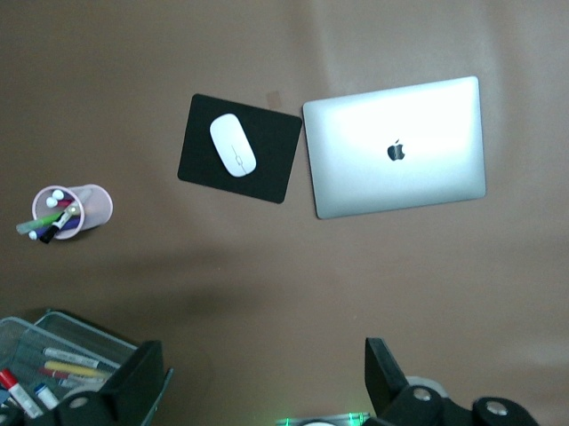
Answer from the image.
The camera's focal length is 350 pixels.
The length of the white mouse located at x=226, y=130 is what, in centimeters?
11.3cm.
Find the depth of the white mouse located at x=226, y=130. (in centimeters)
61.1cm.
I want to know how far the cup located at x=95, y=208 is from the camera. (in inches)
24.5in.
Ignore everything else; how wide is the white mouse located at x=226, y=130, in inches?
2.2in.
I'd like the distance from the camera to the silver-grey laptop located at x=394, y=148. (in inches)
24.0in.
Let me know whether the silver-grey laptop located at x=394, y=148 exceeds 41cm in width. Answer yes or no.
No.
